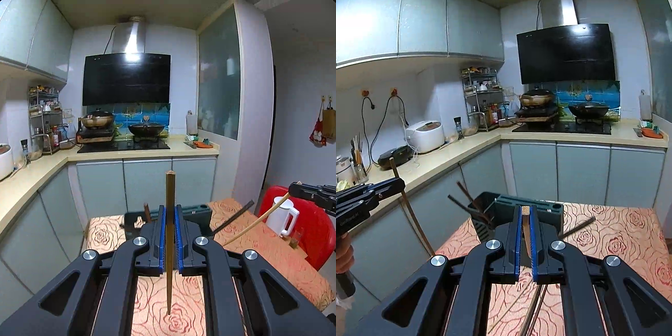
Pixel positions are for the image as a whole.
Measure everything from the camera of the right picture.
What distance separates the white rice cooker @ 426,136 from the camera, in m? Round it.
1.12m
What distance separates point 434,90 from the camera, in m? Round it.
1.23m
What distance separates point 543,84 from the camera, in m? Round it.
1.51m
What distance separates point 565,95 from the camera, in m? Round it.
1.45m
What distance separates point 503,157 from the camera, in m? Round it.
1.41m
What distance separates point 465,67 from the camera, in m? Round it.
1.38m
